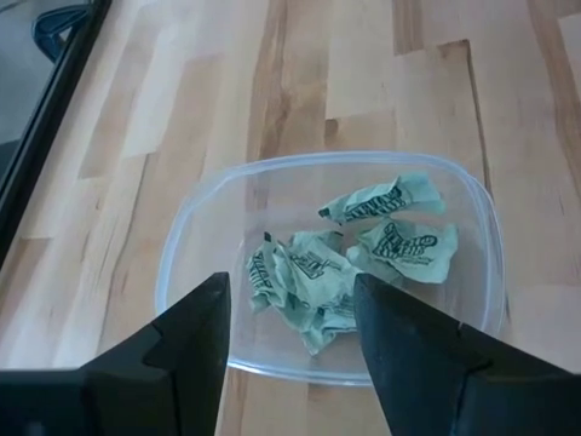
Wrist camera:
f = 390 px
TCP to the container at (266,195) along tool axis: 0.14 meters
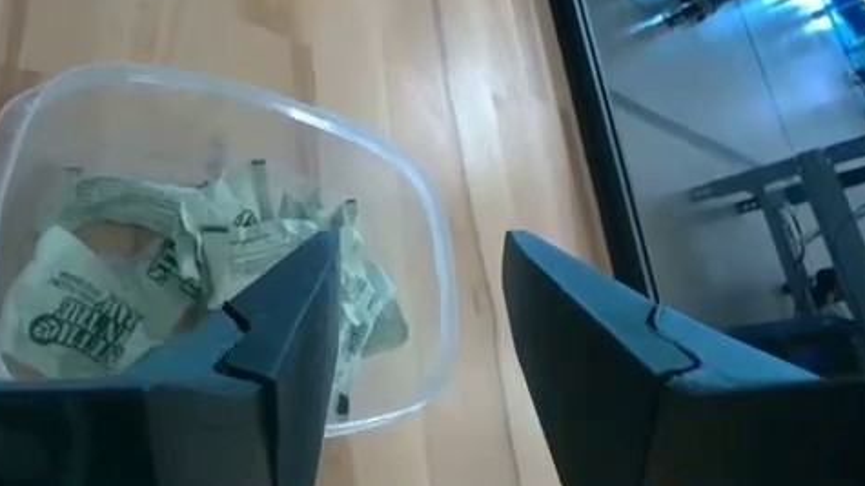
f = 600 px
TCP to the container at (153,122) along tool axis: 0.10 meters
